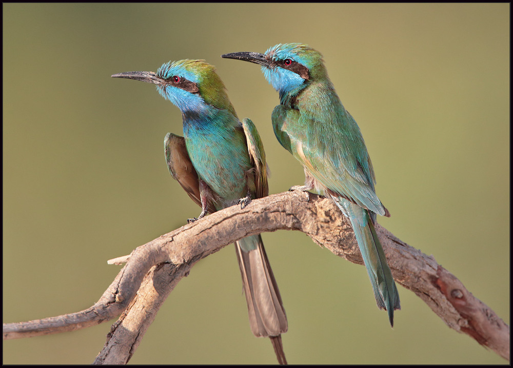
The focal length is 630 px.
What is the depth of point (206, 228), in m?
0.294
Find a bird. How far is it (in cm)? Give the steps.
Location: (220, 174)
Edge pixels: (179, 61), (285, 362)
Span in the image = sqrt((285 - 179)**2 + (362 - 61)**2) = 319 px
Real span ~ 16.8 cm
Depth = focal length * real span / span in the image = 630 * 16.8 / 319 = 33.2 cm
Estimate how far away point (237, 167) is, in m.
0.333
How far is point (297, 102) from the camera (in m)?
0.333
